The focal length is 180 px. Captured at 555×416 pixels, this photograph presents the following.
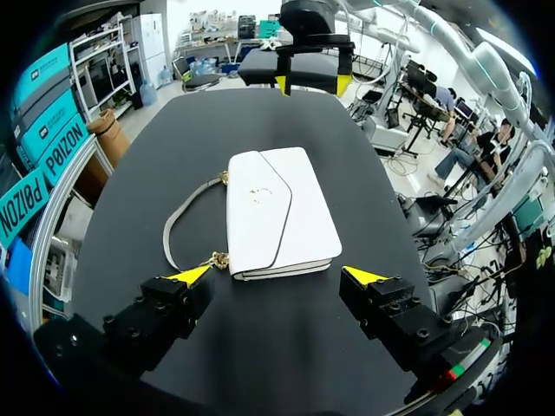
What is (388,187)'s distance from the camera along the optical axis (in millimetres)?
350

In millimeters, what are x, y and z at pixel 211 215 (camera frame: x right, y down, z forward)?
(-107, 16, 284)

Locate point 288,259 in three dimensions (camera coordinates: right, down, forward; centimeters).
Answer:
(1.2, 5.9, 19.4)

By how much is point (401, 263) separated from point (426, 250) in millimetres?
1020

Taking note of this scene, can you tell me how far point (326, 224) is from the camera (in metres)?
0.222

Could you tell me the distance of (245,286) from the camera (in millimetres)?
225

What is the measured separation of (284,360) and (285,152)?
0.313m

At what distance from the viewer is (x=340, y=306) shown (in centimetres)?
21.4

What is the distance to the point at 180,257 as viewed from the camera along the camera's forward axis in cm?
23.8

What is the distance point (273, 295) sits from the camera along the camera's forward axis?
0.221m

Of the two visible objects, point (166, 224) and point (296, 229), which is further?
point (166, 224)

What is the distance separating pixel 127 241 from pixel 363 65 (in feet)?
17.429

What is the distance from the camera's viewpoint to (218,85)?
2624 millimetres

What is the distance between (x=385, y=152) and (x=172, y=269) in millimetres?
2066

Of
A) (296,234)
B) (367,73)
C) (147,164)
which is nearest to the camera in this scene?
(296,234)

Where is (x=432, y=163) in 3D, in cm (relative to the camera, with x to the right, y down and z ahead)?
(213.1, -58.0, 180.5)

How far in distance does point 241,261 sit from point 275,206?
0.265 feet

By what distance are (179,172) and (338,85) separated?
334mm

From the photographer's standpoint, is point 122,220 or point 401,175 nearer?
point 122,220

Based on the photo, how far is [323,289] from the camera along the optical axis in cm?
22.8

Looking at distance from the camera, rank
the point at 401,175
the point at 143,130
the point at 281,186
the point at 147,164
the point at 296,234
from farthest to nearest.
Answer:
the point at 401,175 > the point at 143,130 > the point at 147,164 > the point at 281,186 > the point at 296,234

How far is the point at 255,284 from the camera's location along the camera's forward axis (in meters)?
0.228
